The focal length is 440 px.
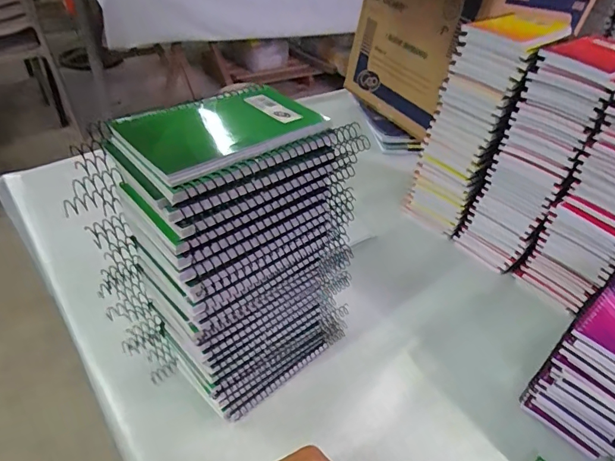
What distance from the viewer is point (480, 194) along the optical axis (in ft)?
1.983

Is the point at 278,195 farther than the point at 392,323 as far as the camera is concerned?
No

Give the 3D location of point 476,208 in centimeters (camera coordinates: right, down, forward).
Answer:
(24.1, -3.1, 61.6)

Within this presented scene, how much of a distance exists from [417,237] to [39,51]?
2.425m

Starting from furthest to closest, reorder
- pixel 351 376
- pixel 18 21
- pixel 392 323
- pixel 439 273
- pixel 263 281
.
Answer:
1. pixel 18 21
2. pixel 439 273
3. pixel 392 323
4. pixel 351 376
5. pixel 263 281

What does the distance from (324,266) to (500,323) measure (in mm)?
272

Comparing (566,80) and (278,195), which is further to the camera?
(566,80)

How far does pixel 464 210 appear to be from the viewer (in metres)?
0.631

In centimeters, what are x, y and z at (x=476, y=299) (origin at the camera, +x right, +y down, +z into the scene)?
(22.7, 9.3, 57.7)

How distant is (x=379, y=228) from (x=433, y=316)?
0.558 ft

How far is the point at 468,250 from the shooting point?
0.655 metres

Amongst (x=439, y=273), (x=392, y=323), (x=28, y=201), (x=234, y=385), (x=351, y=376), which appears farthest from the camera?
(x=28, y=201)

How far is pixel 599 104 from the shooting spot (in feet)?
1.498

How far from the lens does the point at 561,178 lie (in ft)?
1.656

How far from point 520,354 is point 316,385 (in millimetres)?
246

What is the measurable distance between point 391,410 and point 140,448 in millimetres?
242

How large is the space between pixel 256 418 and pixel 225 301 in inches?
6.67

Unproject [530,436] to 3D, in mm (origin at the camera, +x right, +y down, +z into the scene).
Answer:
(225, 209, 424)

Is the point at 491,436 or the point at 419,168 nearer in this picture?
the point at 491,436

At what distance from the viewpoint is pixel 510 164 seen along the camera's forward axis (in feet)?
1.800

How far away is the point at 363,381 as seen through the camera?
0.468 m

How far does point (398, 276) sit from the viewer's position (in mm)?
594

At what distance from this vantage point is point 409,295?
1.872ft
